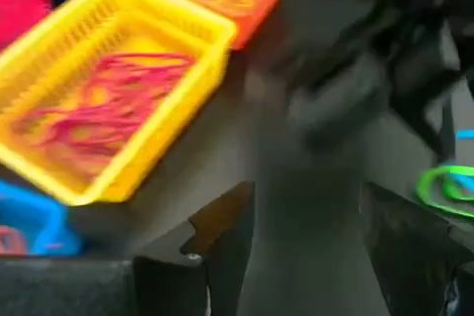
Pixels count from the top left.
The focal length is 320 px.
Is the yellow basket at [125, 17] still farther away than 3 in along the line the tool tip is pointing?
yes
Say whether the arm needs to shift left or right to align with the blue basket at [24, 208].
left
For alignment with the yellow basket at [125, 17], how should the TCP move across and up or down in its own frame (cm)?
left 13.0 cm, up 6.2 cm
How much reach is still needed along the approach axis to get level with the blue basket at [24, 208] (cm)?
5.7 cm
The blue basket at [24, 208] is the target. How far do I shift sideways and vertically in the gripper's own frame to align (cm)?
left 14.9 cm, down 4.1 cm
